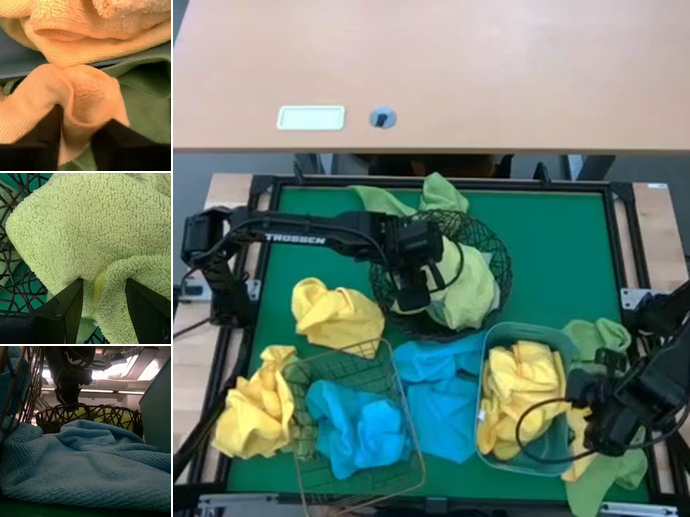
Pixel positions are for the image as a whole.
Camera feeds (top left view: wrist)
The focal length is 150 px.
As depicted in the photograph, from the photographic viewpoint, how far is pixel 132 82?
5.24 inches

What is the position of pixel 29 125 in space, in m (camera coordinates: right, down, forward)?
(-0.038, 0.027, 0.098)

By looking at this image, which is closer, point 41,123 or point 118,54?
point 41,123

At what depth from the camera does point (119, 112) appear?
0.298 ft

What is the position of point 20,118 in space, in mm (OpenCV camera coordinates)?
(-45, 23, 101)

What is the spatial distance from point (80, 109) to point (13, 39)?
14.2 centimetres

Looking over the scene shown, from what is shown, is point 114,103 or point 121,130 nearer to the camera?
point 121,130

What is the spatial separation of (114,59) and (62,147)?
7.9cm

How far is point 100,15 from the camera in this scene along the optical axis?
101 mm

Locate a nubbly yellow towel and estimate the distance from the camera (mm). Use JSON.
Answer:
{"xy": [72, 97], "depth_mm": 87}

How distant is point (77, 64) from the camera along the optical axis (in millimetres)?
115

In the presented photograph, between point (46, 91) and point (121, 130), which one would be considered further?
point (46, 91)

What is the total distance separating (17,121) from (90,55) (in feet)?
0.23

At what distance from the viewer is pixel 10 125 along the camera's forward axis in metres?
0.10

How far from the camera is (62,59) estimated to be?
0.369ft

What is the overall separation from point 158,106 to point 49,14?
0.488ft

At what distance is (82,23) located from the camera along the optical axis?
0.10 meters

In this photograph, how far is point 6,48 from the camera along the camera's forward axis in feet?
0.58
